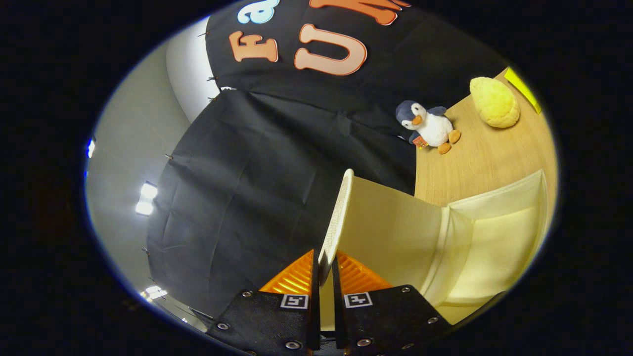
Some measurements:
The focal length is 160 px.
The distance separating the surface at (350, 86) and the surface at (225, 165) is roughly 77.4 cm.
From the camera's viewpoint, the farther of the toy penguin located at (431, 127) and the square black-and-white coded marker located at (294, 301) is the toy penguin.
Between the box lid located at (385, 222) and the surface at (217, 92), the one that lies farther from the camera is the surface at (217, 92).
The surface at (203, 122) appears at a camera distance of 76.0 cm.
